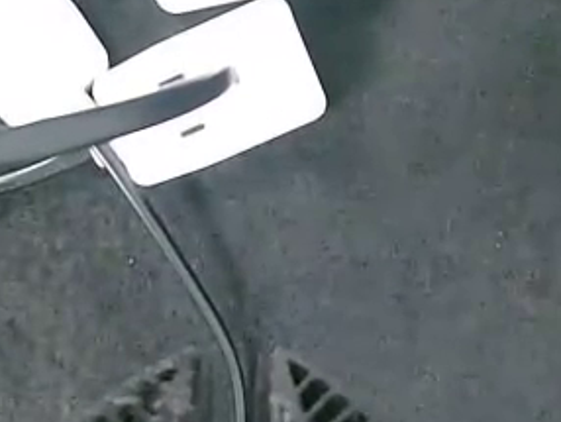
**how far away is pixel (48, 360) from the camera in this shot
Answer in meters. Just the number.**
0.234

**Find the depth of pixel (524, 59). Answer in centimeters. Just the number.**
22.1

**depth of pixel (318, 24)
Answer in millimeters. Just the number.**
220

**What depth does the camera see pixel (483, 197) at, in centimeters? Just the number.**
22.7

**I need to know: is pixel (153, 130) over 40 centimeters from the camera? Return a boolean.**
False

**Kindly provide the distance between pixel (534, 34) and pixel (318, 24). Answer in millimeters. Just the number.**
53

